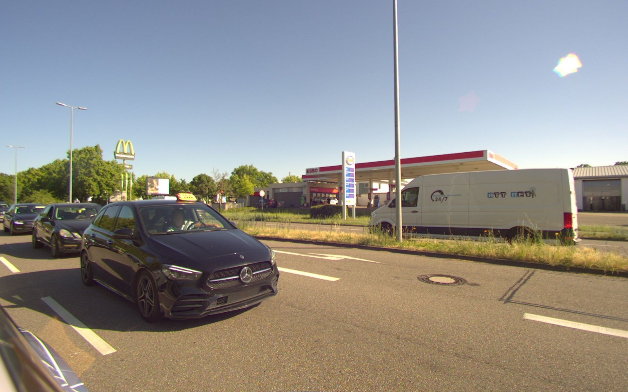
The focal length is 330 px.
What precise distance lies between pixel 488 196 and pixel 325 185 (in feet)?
159

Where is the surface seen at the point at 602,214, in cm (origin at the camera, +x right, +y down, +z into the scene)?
(770, 50, 857)

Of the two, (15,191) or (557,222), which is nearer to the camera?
(557,222)

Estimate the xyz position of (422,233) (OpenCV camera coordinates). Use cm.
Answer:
(402, 133, 1159)

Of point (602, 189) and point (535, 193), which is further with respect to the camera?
point (535, 193)

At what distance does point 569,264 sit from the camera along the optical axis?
668 centimetres

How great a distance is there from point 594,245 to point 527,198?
1908mm

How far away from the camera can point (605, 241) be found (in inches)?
332

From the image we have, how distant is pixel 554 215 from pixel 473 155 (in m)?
24.6

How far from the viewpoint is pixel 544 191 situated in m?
9.34

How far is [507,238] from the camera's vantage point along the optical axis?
8.22 metres

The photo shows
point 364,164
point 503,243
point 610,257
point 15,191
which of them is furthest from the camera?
point 15,191

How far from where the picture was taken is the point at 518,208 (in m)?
9.67

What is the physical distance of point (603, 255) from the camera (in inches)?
264

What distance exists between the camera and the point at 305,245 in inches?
428

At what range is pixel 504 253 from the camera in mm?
7614

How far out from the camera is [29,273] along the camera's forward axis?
22.7 feet

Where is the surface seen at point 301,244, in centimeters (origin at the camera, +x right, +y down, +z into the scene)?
(-26, 163, 1100)

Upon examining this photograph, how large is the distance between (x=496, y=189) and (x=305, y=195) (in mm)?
44897

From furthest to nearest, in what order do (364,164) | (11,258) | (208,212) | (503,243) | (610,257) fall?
(364,164), (11,258), (503,243), (610,257), (208,212)

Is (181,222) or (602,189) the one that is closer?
(181,222)

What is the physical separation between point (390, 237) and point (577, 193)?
5115mm

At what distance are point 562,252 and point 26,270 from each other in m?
11.8
